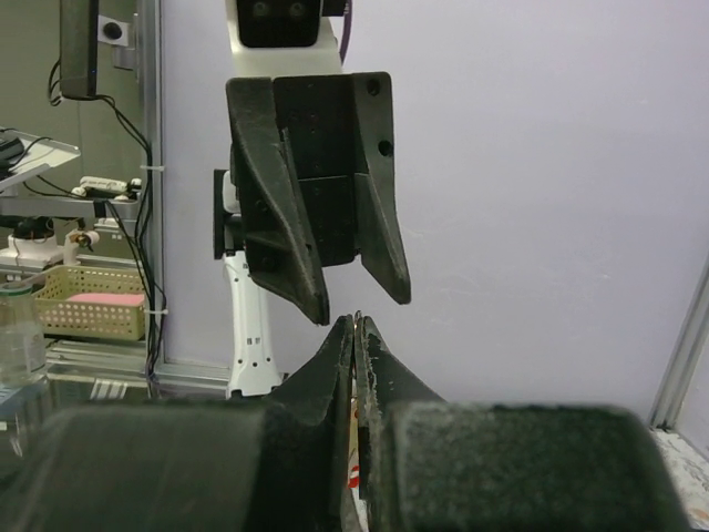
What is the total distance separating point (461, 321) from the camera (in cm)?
83.1

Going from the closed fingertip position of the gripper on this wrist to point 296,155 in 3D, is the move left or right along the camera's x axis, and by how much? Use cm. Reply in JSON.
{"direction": "left", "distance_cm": 3.1}

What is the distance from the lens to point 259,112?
0.197 m

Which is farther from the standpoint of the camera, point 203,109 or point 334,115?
point 203,109

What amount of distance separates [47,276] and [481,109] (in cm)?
102.6

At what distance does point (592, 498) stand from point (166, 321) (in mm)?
886

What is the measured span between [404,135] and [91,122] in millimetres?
2097

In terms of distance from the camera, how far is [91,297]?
944 mm

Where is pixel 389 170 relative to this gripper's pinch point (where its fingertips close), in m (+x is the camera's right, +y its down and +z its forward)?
(0.016, -0.067, 0.060)

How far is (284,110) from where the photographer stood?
0.696ft

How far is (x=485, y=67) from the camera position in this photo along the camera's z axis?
0.704 metres

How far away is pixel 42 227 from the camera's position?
3.942 ft

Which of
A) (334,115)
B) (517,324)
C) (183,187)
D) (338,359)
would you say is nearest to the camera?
(338,359)

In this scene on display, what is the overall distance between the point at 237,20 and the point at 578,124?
2.275 feet

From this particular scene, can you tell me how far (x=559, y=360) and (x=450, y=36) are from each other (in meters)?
0.632

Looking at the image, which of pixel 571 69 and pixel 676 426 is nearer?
pixel 571 69

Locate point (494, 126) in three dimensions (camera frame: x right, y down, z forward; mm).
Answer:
(231, -244, 731)

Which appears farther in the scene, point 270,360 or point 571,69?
point 571,69

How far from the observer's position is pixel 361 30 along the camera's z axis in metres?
0.688

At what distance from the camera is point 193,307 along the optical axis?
0.818 m

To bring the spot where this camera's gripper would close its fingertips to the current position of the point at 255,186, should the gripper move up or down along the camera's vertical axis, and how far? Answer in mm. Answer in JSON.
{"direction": "up", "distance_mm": 59}

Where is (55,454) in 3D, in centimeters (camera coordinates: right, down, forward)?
(-2.2, 1.4, 3.2)

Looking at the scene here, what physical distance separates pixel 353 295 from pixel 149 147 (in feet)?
1.417

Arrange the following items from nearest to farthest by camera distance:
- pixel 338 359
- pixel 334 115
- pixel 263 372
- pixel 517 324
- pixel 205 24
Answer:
pixel 338 359
pixel 334 115
pixel 263 372
pixel 205 24
pixel 517 324

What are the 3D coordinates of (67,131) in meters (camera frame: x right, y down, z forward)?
(-1.484, -0.712, 2.183)

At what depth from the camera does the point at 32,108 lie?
2188 mm

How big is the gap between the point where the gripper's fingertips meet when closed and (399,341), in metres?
0.708
